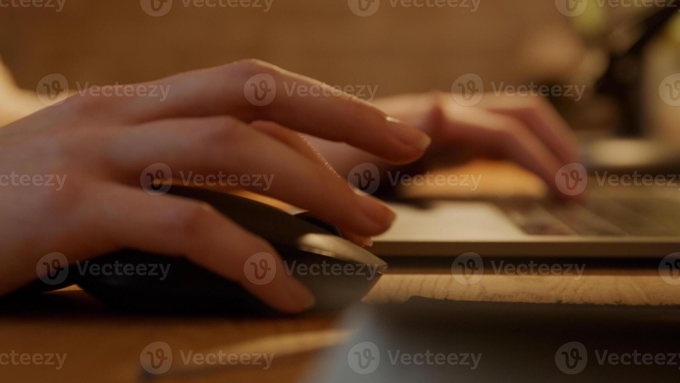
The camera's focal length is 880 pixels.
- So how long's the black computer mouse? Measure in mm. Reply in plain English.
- My estimate is 100 millimetres.
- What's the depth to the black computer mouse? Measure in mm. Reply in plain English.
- Maybe 287 millimetres.
